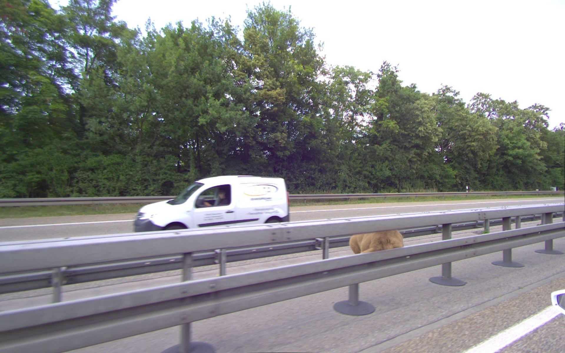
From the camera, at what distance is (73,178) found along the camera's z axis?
52.1 feet

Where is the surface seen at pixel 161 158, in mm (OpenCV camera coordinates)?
(-7397, -1145, 17407)

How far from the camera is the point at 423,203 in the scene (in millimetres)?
21142

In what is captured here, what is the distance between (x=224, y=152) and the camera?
21.1 metres

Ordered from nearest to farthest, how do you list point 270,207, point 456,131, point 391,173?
point 270,207, point 391,173, point 456,131

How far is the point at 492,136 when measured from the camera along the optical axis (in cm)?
3272

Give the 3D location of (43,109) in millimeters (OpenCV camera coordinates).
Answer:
(-13992, -3857, 16828)

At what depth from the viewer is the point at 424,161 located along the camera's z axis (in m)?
32.9

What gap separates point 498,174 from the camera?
38847 millimetres

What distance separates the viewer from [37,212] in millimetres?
12534

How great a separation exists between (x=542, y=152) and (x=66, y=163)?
188 ft

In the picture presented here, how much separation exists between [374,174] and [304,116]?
1002 centimetres

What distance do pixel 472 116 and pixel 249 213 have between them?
34.3 m

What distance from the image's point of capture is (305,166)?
2295 centimetres

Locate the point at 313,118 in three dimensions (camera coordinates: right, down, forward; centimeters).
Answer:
(212, -419, 2096)

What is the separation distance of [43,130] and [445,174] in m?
35.7

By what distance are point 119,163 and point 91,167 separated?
4.38ft

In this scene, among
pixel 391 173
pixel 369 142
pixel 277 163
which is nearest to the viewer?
pixel 277 163

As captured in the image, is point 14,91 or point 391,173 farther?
point 391,173

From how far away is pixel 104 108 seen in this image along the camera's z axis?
15316mm

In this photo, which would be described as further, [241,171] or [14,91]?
[241,171]

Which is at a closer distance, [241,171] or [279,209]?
[279,209]

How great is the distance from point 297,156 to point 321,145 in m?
3.99
